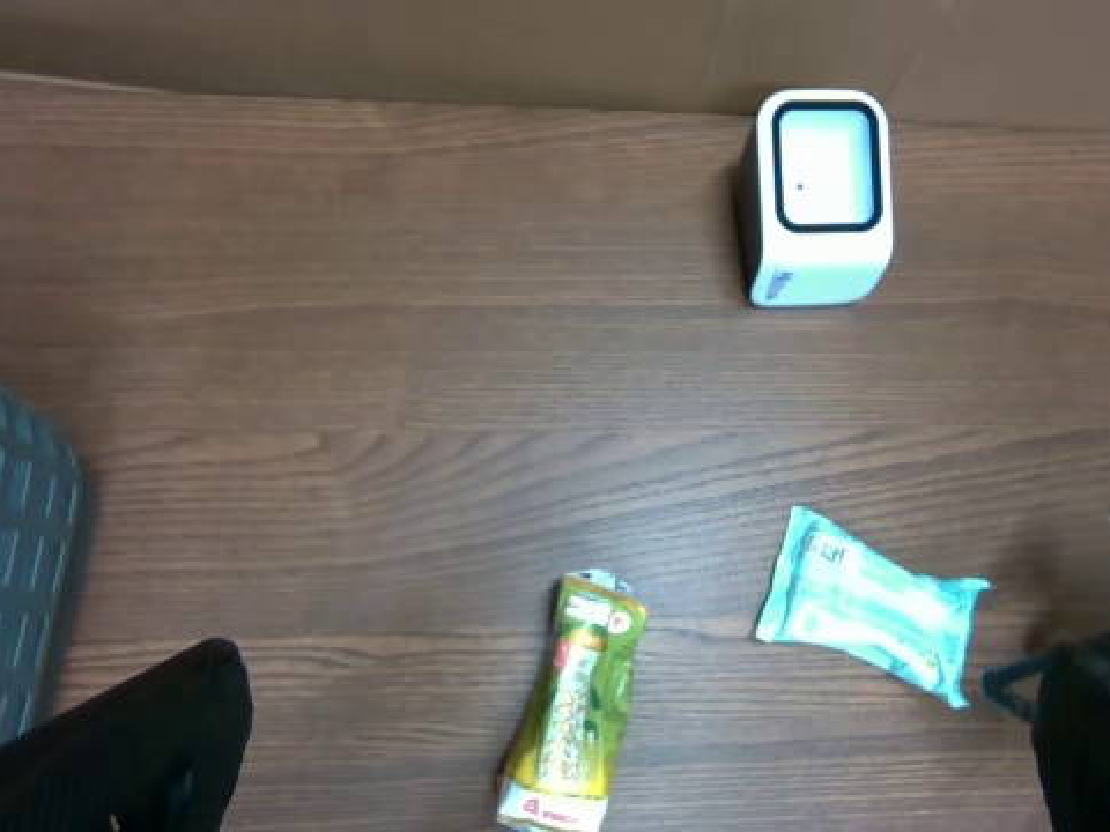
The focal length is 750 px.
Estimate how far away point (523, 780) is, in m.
0.386
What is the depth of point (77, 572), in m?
0.429
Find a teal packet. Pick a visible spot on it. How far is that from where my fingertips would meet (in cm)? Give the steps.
Where the fingertips would meet: pixel (624, 684), depth: about 9.5 cm
Teal packet: pixel (849, 602), depth: about 46.9 cm
Ahead = object depth - fingertip depth = 46.9 - 9.5 = 37.4 cm
Right of the fingertips: about 13.7 cm
Down from the fingertips: about 8.1 cm
Straight-line distance = sqrt(ahead^2 + right^2 + down^2) = sqrt(37.4^2 + 13.7^2 + 8.1^2) = 40.6 cm
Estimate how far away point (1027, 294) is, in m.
0.563
